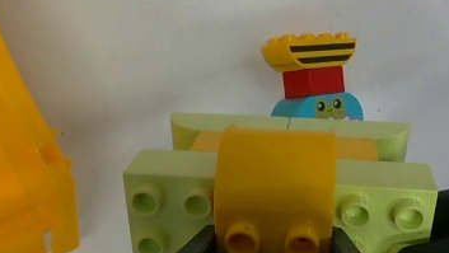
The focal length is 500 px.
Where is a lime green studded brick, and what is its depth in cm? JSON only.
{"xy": [169, 184], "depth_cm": 14.5}
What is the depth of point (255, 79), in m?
0.352
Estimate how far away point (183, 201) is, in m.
0.145
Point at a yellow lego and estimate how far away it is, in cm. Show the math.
Position in the image: (274, 201)
Endpoints: (215, 221), (331, 227)
Span in the image = √((331 - 215)² + (227 - 221)²) = 116 px
True span ≈ 3.1 cm
Depth = focal length · true span / span in the image = 500 · 3.1 / 116 = 13.4 cm
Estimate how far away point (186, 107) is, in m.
0.323
